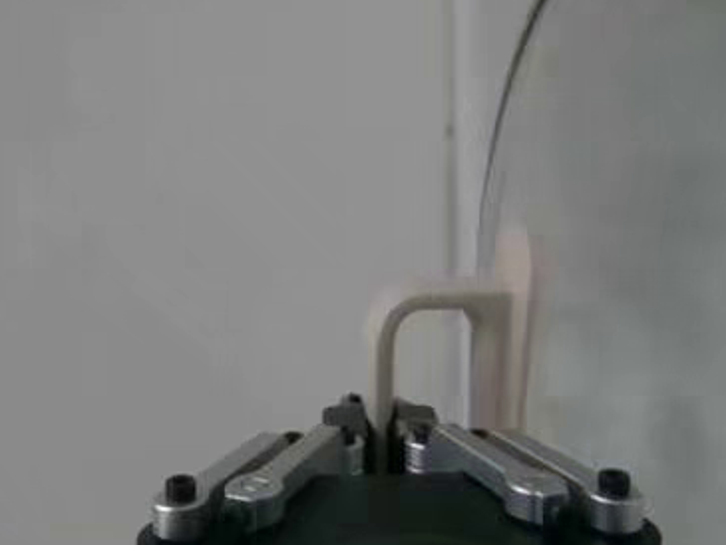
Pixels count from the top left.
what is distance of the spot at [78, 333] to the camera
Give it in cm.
Close to 52.7 cm.
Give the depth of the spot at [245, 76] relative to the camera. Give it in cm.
Around 51.2 cm.
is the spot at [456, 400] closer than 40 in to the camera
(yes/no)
Yes
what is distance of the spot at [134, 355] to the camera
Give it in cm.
Looks like 53.6 cm.
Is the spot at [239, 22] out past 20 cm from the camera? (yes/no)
Yes
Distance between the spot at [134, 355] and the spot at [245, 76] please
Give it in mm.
About 244 mm.
